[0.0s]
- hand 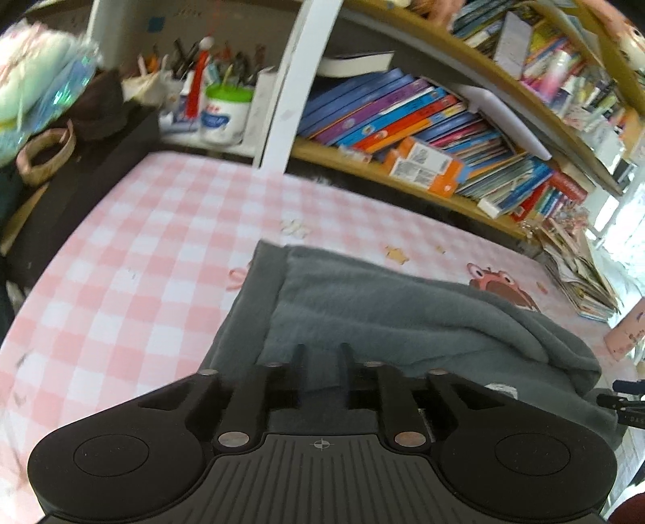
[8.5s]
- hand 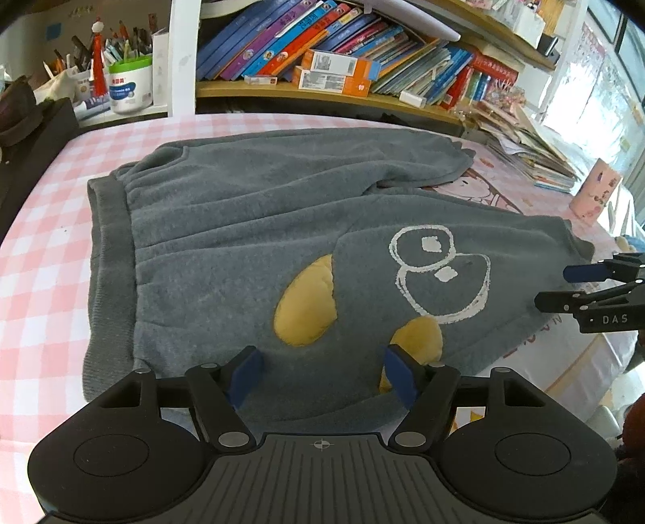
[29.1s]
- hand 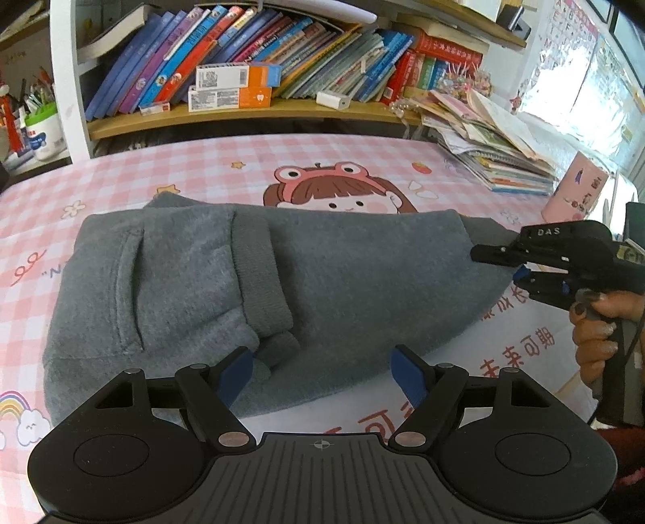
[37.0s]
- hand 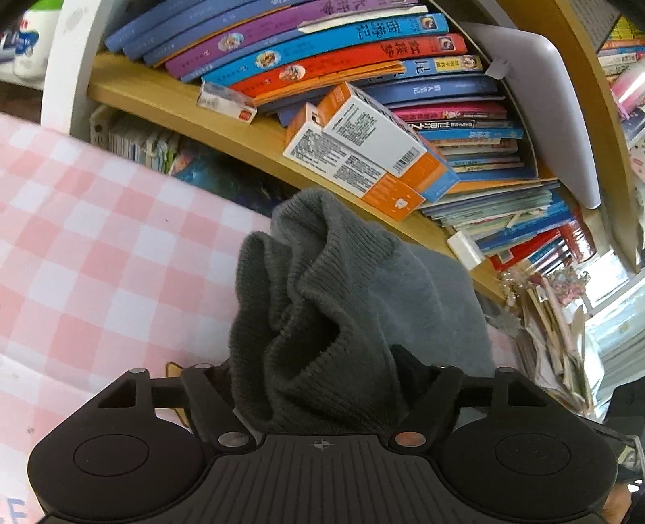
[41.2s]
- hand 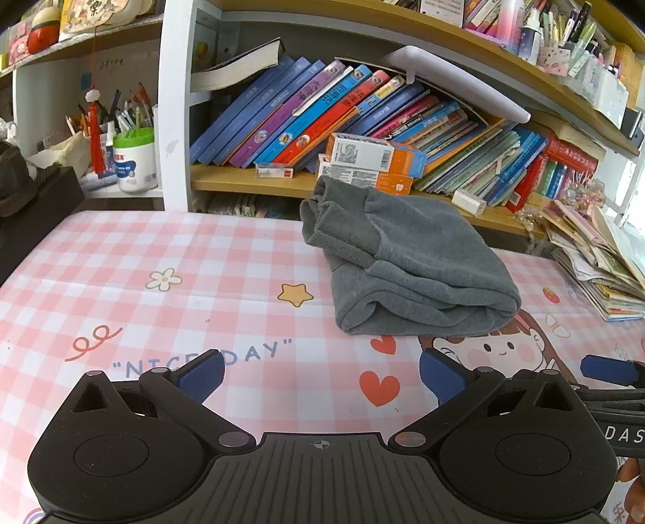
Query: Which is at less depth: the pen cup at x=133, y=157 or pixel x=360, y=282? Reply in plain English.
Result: Pixel x=360, y=282 sits closer.
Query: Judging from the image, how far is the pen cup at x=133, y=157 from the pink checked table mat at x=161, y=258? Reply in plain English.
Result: I'd say 22.6 centimeters.
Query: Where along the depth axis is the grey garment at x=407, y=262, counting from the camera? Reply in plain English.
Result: That's 24.1 centimeters.
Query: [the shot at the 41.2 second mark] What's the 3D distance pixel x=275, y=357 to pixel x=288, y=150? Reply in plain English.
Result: Just about 34.0 centimeters.
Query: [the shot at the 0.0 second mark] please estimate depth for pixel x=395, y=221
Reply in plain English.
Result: Estimated at 48.2 centimeters.
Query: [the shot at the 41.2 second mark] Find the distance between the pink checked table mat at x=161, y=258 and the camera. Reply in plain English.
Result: About 31.4 centimeters from the camera.
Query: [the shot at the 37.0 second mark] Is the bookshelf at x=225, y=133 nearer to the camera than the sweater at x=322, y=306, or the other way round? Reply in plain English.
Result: The sweater is in front.
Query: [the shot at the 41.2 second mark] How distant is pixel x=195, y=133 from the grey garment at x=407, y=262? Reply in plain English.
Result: They're about 40.7 centimeters apart.
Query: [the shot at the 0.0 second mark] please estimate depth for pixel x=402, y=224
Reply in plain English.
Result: Approximately 48.4 centimeters.
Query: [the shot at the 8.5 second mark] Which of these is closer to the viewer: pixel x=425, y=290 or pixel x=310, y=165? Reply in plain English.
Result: Looks like pixel x=425, y=290.
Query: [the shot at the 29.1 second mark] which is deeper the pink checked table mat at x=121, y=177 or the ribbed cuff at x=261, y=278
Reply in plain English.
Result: The pink checked table mat is farther.
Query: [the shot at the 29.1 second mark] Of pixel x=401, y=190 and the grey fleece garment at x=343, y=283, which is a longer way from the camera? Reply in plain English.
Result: The more distant is pixel x=401, y=190.
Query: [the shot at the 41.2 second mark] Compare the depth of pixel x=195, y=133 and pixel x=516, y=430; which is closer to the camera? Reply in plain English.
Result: Pixel x=516, y=430 sits closer.
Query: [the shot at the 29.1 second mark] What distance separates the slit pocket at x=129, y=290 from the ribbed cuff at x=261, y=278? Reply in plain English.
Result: Around 9.1 centimeters, point to point.
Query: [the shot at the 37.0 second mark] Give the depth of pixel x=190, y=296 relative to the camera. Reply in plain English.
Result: It's roughly 17.0 centimeters from the lens.
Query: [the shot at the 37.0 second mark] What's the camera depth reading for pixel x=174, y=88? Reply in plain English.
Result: Roughly 20.8 centimeters.
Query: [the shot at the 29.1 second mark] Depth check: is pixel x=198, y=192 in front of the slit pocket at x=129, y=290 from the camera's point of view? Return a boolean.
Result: False
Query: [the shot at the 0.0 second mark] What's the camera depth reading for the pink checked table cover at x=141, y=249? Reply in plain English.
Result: Depth: 25.6 centimeters.
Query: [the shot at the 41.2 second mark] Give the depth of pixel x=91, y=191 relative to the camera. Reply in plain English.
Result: I'd say 42.7 centimeters.
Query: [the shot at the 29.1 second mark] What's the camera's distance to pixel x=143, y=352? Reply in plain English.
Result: Pixel x=143, y=352 sits about 15.2 centimeters away.
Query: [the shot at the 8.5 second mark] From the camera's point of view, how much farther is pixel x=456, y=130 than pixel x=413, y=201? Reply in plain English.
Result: Pixel x=456, y=130 is 36.6 centimeters farther back.
